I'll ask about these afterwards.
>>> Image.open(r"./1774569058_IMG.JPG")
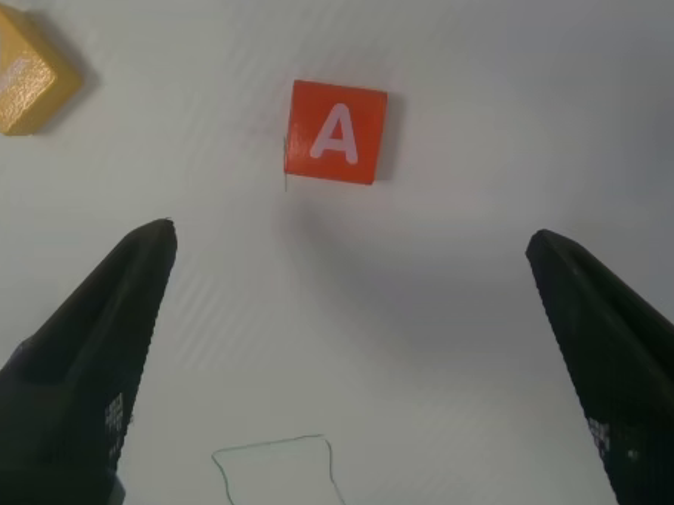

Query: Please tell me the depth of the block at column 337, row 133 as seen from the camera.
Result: approximately 0.153 metres
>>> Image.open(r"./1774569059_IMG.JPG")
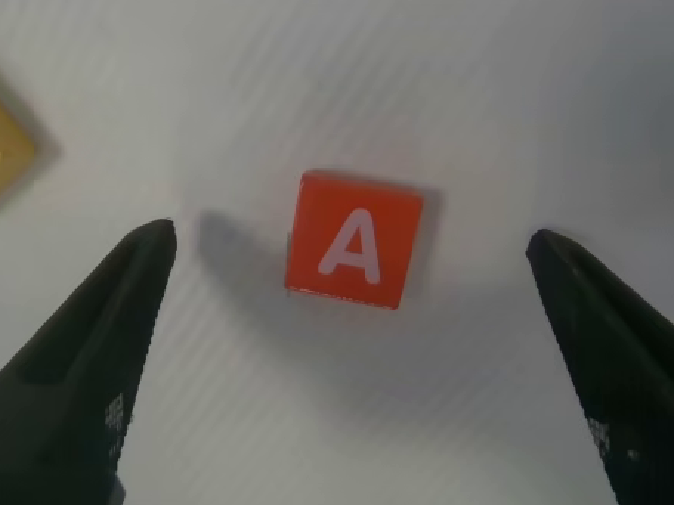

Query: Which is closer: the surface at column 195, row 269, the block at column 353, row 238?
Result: the block at column 353, row 238
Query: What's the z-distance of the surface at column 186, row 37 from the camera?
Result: approximately 0.123 metres
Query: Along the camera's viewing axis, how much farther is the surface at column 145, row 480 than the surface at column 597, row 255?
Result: approximately 0.024 metres
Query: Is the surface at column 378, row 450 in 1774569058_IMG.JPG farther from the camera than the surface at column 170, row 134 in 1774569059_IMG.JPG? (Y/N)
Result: Y
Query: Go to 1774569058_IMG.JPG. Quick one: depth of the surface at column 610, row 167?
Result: approximately 0.172 metres
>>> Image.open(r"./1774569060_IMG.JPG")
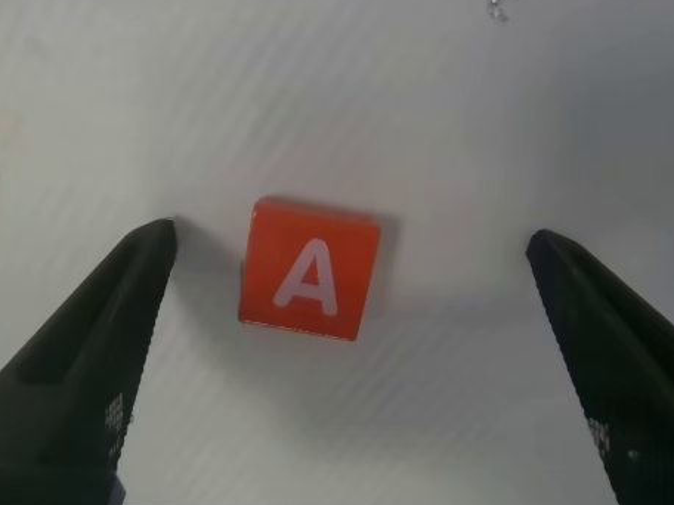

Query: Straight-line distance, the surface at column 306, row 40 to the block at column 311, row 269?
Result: approximately 0.055 metres
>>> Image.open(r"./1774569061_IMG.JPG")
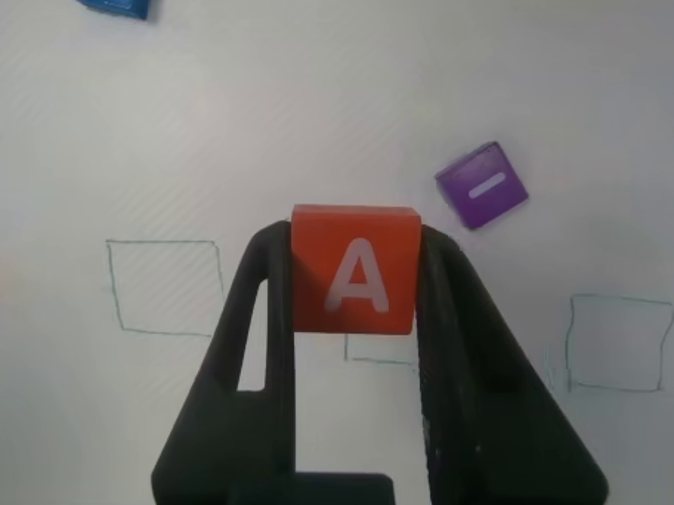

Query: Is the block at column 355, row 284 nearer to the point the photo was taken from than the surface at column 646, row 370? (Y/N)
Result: Y
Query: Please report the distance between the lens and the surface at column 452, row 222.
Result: approximately 0.235 metres
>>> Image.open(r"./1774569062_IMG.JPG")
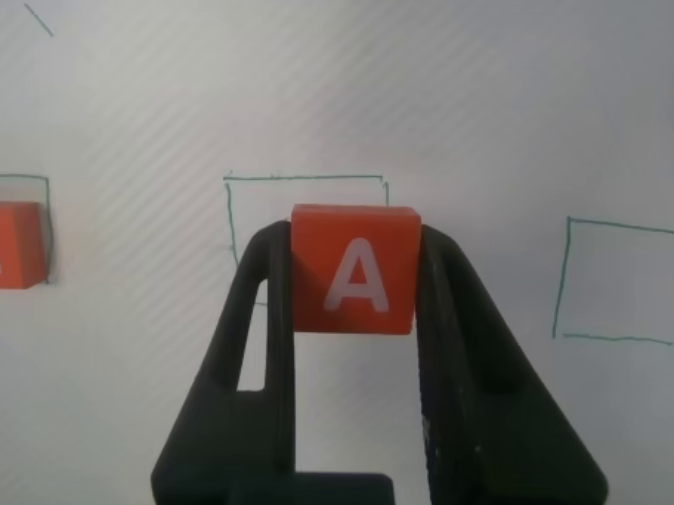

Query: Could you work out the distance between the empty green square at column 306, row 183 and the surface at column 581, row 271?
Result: approximately 0.106 metres
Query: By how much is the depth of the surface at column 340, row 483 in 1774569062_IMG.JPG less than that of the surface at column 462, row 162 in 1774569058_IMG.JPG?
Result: 0.110 metres
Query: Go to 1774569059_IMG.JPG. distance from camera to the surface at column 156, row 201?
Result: approximately 0.134 metres
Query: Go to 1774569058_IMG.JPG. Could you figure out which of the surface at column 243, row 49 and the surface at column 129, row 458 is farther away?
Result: the surface at column 129, row 458
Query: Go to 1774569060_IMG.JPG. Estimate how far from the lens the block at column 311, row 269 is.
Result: approximately 0.112 metres
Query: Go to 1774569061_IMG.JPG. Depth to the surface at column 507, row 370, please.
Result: approximately 0.085 metres
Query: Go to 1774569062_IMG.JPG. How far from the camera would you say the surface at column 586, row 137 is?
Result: approximately 0.169 metres
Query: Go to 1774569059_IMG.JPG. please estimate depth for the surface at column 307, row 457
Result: approximately 0.153 metres
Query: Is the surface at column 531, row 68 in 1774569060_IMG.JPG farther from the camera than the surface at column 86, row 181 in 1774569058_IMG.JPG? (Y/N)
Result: N
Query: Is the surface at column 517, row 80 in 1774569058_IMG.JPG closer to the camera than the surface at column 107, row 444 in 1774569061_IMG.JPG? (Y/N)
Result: Y
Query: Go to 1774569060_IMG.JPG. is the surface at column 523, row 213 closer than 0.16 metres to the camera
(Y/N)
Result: Y
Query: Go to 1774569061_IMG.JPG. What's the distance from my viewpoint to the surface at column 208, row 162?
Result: approximately 0.232 metres
